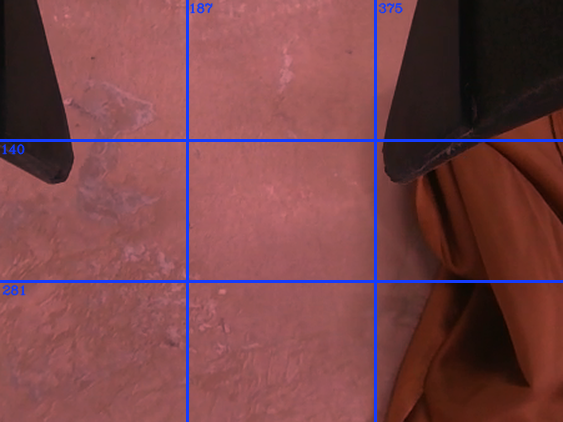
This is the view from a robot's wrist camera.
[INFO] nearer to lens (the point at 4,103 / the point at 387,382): the point at 4,103
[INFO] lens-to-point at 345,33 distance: 10.6 inches
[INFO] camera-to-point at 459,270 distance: 9.9 inches
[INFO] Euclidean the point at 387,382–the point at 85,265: 6.0 inches
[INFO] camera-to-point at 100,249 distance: 8.5 inches
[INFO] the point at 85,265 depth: 8.4 inches
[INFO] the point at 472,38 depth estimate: 4.0 inches
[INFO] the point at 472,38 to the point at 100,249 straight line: 6.4 inches
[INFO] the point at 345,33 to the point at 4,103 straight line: 7.8 inches
